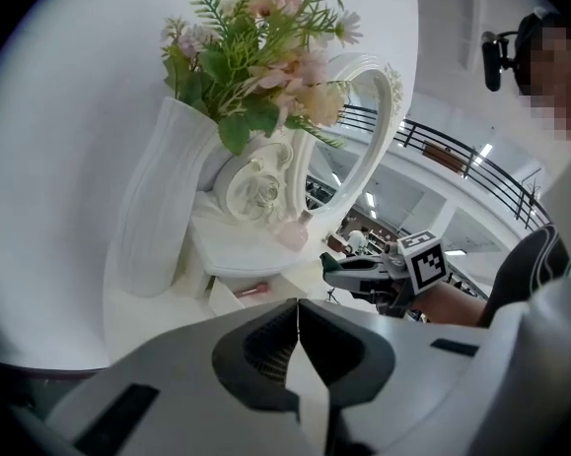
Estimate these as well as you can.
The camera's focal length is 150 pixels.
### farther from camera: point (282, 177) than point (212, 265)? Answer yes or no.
Yes.

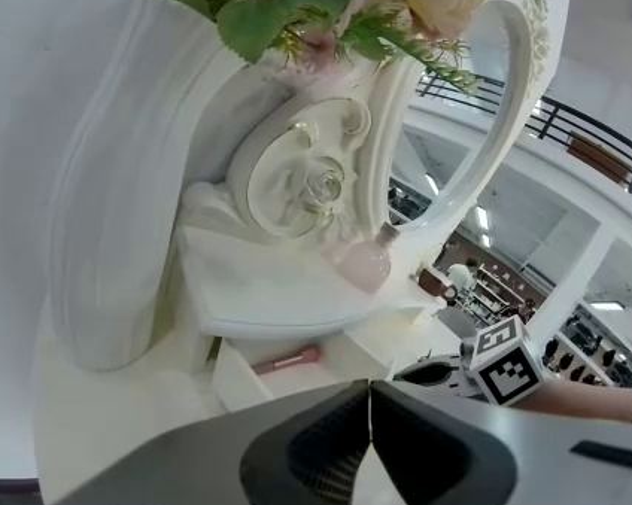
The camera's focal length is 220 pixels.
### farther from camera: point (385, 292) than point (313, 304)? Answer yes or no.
Yes.

